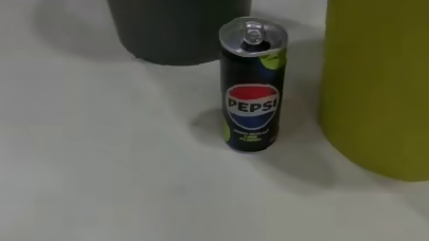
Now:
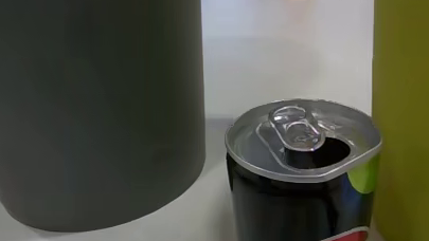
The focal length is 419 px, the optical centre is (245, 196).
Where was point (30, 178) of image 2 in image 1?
[137, 26]
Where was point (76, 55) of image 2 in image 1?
out of view
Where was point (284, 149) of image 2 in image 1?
[243, 41]
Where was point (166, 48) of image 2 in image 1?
out of view
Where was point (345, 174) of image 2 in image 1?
[259, 57]
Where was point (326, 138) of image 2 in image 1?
[263, 40]
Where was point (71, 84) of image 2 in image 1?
out of view
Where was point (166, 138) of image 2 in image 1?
[216, 22]
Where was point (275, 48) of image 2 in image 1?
out of view
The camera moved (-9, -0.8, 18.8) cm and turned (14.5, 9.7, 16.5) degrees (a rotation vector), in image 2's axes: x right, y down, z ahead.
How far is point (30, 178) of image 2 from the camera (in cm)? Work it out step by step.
Match in image 1: (137, 26)
Lens distortion: small
Corrected for the turn = (137, 26) rotated by (-14.5, -9.7, -16.5) degrees = (36, 179)
Disparity in x = 36 - 30 = 6 px, too small to triangulate
Depth by eye ≈ 23.8 cm
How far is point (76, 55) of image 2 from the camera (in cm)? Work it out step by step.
Match in image 1: out of view, so can't triangulate
Depth by eye ≈ 20.1 cm
